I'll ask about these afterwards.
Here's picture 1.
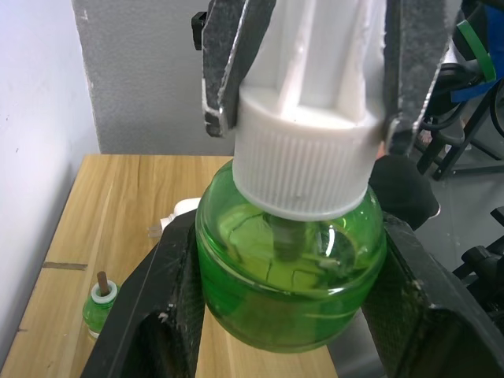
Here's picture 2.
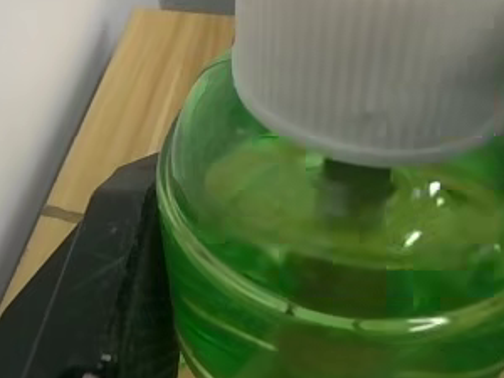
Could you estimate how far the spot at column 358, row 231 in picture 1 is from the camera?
62 millimetres
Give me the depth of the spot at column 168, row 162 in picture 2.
70 millimetres
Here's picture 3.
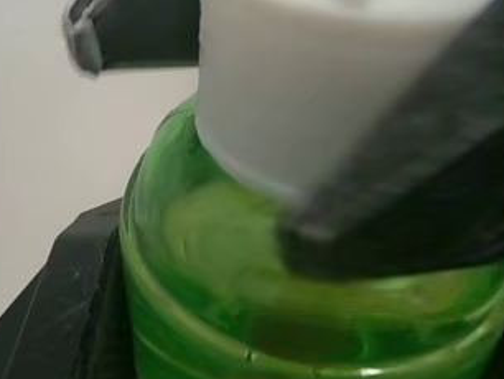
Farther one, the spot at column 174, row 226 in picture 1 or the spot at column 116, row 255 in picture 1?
the spot at column 116, row 255 in picture 1
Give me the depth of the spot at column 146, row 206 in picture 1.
444 millimetres
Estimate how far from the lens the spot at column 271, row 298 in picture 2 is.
63 millimetres
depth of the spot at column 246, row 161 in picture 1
57 millimetres
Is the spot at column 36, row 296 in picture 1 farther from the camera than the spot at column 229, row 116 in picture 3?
yes
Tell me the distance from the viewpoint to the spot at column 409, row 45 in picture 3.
52 millimetres
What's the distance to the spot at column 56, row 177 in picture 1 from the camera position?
441 millimetres
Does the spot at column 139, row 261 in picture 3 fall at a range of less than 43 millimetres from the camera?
no
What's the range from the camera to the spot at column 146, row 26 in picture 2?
533 millimetres
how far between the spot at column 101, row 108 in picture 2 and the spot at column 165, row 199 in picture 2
410 millimetres
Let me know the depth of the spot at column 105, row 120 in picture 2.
455 millimetres
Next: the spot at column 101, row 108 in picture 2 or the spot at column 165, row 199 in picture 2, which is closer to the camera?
the spot at column 165, row 199 in picture 2
